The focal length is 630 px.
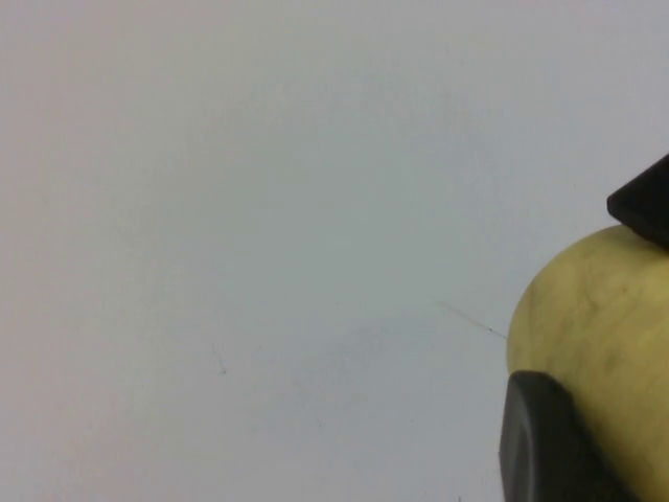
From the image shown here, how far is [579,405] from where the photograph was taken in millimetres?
97

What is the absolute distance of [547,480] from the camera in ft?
0.257

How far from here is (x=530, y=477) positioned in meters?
0.082

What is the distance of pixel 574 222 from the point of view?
26.0 centimetres

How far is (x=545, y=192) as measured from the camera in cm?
25.9

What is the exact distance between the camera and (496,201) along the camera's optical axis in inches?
10.10

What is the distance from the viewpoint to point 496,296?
0.256 metres

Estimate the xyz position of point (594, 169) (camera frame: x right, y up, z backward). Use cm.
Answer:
(10.5, 3.5, -26.1)

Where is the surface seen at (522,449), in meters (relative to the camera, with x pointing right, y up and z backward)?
(0.028, -0.029, -0.097)

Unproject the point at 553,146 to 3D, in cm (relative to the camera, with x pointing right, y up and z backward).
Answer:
(8.8, 4.4, -26.0)

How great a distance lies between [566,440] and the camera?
8.8 cm

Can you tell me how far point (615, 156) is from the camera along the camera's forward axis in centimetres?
26.1
